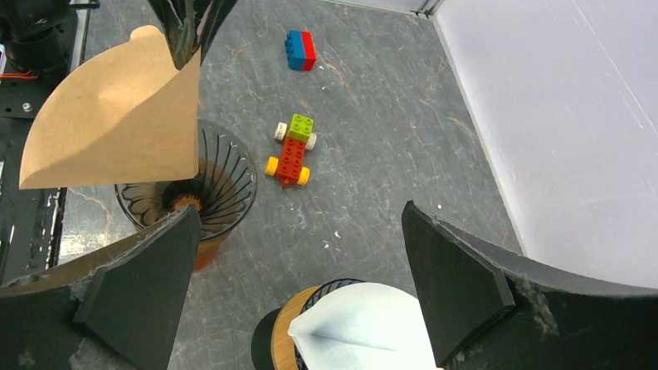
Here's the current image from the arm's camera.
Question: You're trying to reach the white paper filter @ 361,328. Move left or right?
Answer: Right for the white paper filter @ 361,328.

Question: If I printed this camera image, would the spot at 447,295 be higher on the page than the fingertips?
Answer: No.

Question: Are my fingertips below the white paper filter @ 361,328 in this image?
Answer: No.

